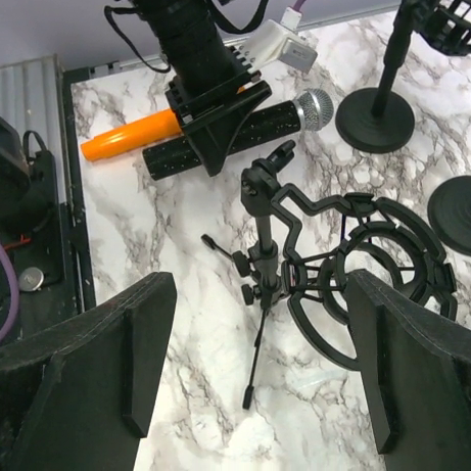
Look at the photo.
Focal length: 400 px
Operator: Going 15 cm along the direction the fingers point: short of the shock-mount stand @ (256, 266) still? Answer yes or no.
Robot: No
